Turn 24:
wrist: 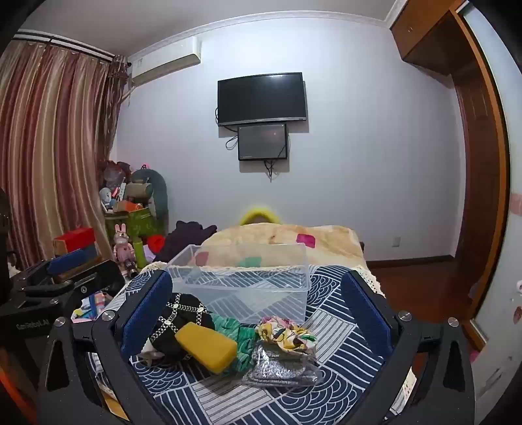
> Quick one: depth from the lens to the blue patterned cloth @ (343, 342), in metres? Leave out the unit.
0.21
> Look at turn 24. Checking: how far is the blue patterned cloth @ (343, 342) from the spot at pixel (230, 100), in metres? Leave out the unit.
1.73
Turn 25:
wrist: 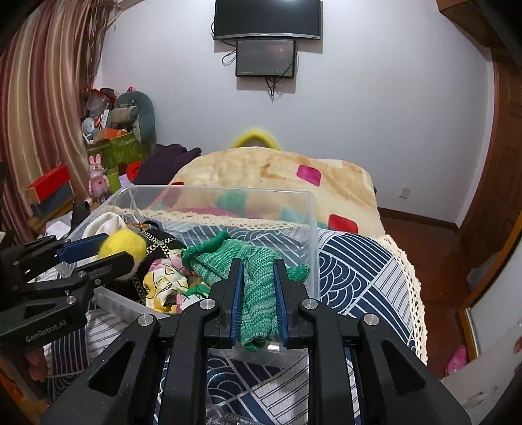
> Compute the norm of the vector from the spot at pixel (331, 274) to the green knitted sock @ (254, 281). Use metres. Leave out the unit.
0.11
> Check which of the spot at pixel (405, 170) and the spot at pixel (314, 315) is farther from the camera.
spot at pixel (405, 170)
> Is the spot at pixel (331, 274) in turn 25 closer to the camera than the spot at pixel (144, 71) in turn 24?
yes
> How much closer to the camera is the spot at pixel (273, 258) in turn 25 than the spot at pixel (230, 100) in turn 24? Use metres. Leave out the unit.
1.36
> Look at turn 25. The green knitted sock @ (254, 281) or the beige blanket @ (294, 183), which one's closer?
green knitted sock
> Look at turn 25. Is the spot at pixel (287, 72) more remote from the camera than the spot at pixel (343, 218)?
yes
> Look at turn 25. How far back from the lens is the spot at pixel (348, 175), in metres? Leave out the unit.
0.67
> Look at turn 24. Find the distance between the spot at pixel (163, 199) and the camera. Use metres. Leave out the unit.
1.74
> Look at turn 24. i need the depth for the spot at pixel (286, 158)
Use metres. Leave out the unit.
1.52
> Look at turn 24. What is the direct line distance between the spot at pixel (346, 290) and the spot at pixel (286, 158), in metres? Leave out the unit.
1.51
